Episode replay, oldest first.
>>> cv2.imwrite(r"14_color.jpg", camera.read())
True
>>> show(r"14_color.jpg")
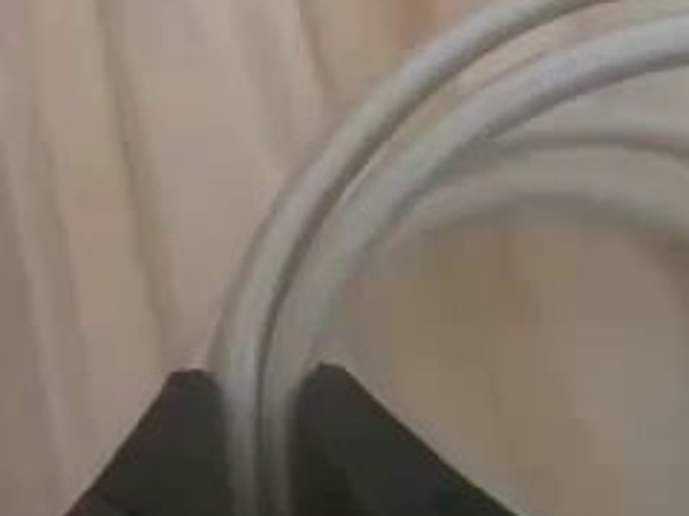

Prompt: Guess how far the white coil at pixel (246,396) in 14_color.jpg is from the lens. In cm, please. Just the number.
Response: 10.0

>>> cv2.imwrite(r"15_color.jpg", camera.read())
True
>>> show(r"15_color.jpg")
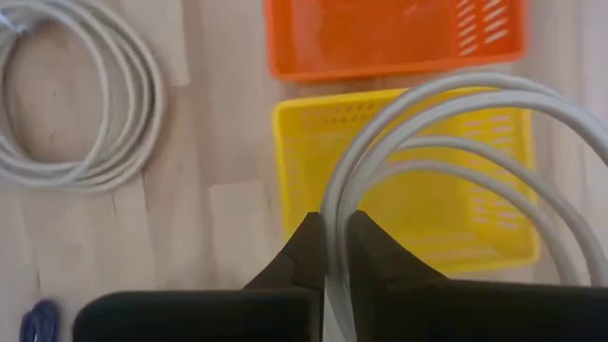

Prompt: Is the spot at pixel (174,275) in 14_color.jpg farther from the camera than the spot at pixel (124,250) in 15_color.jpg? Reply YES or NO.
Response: NO

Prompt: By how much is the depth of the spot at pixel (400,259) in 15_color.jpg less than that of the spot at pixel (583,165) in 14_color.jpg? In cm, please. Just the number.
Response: 11.8

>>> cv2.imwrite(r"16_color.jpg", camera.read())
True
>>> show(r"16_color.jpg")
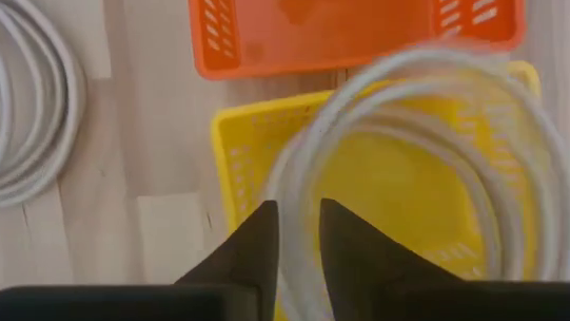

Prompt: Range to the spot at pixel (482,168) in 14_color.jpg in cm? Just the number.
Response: 18.7

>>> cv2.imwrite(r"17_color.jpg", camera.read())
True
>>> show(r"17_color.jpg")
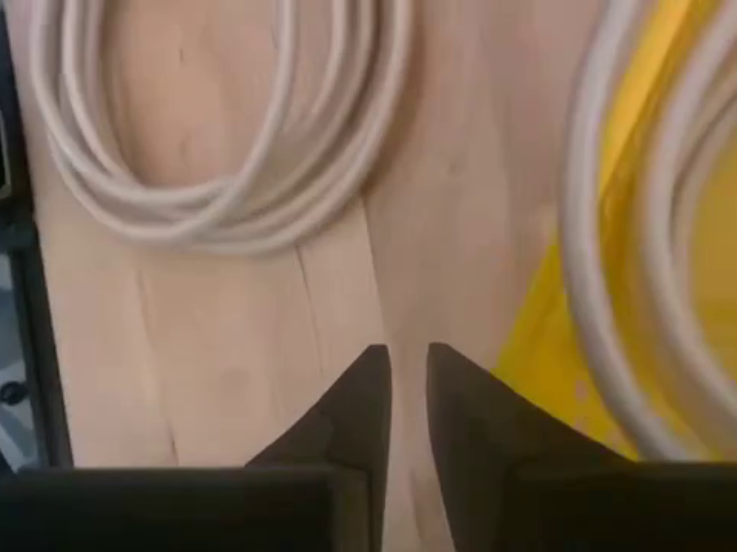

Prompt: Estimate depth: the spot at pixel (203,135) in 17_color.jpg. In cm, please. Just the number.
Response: 18.4

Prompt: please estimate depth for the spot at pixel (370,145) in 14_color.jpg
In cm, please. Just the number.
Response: 11.6

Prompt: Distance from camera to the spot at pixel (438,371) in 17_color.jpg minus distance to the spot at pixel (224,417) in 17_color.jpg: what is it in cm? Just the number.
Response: -9.2

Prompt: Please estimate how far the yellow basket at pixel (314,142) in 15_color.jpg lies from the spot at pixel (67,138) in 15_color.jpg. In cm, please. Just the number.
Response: 19.4

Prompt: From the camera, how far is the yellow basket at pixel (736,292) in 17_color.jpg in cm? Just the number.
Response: 13.2

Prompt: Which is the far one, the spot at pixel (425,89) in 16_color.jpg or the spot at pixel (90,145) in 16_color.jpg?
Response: spot at pixel (90,145) in 16_color.jpg

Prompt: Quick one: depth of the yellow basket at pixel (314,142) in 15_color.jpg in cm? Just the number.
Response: 23.6

